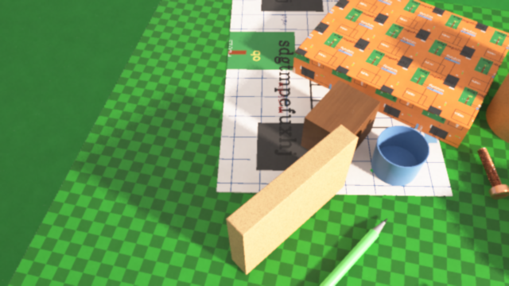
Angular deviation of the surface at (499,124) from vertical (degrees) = 1°
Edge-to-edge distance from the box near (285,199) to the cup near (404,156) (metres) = 0.045 m
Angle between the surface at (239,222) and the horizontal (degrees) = 0°
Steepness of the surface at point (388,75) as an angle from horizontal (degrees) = 0°
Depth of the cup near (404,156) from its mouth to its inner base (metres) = 0.041 m
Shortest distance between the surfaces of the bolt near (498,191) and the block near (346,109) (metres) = 0.138 m
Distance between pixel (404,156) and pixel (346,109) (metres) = 0.104 m
